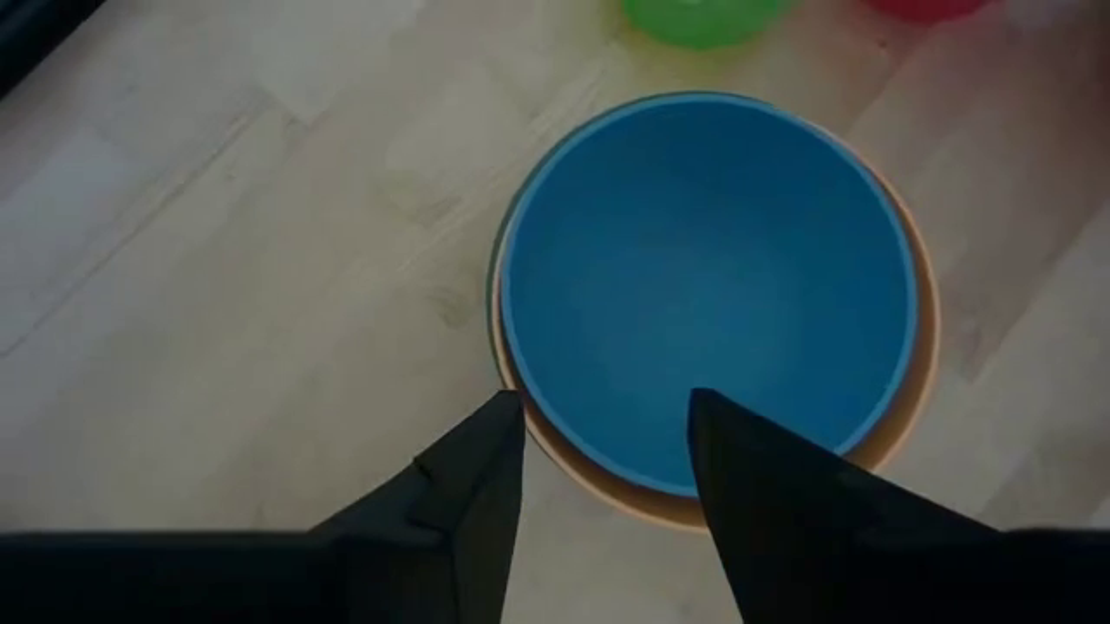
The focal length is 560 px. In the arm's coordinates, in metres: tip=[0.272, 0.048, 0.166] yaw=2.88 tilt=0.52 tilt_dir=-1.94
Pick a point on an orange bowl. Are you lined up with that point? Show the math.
Orange bowl: at (914, 375)
Where the gripper would land: (560, 413)
Error right in the picture ≈ 0.129 m
Error up in the picture ≈ 0.013 m
Picture right, in the arm's axes = (cos(yaw), sin(yaw)) = (cos(2.88), sin(2.88)) = (-0.966, 0.259)
Picture up, in the arm's axes = (-sin(yaw), cos(yaw)) = (-0.259, -0.966)
Move = error right · picture right + error up · picture up = 0.129 · (-0.966, 0.259) + 0.013 · (-0.259, -0.966) = (-0.128, 0.021) m
New position = tip + move = (0.272, 0.048) + (-0.128, 0.021) = (0.144, 0.069) m
Length of the move = √((-0.128)² + 0.021²) = 0.130 m
Lined up (within 0.02 m)? 0.130 ≥ 0.02, so no
